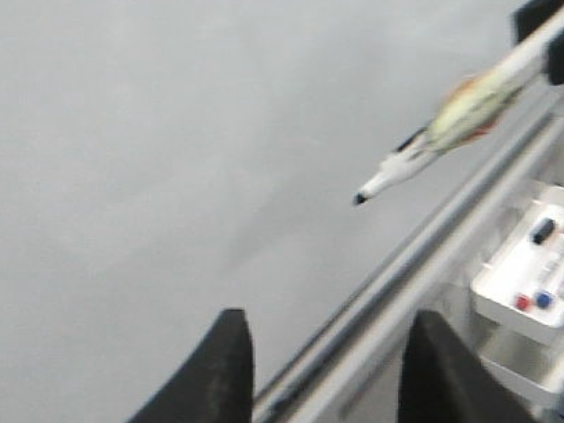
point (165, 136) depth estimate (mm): 317
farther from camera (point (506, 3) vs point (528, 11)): point (506, 3)
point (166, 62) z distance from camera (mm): 306
